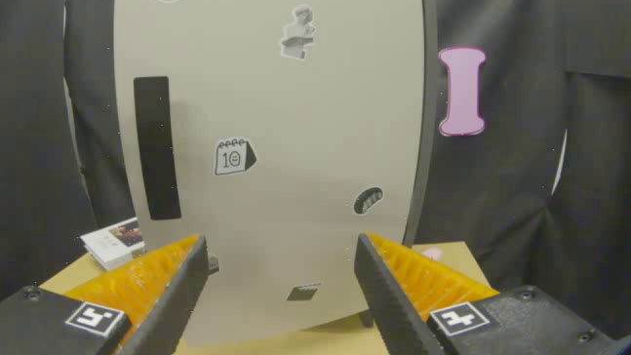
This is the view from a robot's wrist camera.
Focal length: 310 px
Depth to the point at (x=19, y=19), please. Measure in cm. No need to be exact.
Estimated at 53 centimetres.
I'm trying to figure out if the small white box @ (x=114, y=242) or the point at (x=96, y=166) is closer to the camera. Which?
the small white box @ (x=114, y=242)
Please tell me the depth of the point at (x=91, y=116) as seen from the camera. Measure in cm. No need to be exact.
About 89 centimetres.
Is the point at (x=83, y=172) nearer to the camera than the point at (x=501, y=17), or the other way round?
The point at (x=501, y=17) sits closer.
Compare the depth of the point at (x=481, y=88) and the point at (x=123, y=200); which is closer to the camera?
That's the point at (x=481, y=88).
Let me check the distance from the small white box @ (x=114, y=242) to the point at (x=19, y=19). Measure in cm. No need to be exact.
Approximately 88 centimetres.
